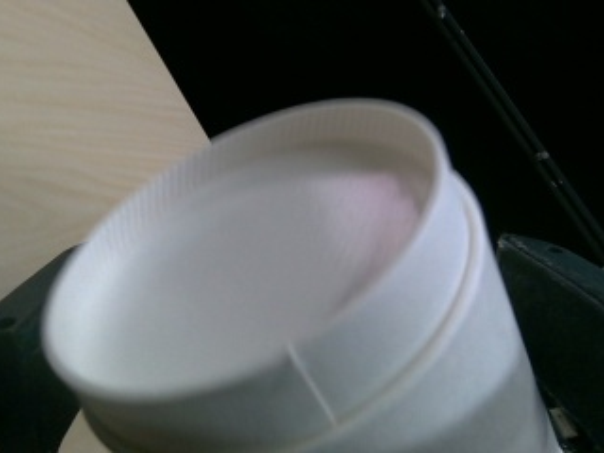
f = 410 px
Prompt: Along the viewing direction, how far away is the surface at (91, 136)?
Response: about 28.1 cm

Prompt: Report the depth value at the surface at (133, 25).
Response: about 44.7 cm

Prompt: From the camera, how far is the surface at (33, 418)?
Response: about 6.1 cm

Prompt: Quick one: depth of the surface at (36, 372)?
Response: about 6.2 cm

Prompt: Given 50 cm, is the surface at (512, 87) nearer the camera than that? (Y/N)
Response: N

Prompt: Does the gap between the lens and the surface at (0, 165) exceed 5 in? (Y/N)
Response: Y

